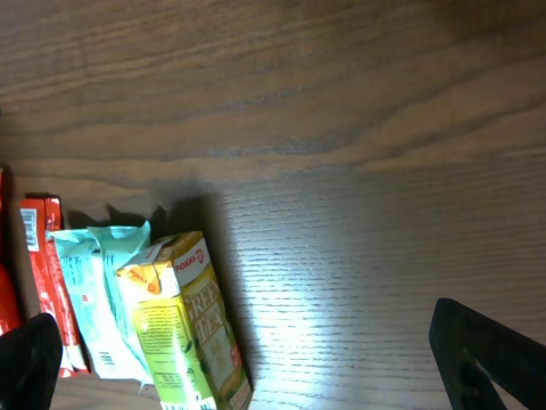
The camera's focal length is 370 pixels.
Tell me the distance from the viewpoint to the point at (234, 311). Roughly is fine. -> Approx. 26cm
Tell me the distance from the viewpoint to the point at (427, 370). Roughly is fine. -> Approx. 25cm
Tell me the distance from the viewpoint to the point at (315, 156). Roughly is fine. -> Approx. 23cm
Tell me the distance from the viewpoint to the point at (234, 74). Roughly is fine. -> Approx. 22cm
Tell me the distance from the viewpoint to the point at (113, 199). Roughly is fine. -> Approx. 26cm
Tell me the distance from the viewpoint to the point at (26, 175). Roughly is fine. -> Approx. 26cm
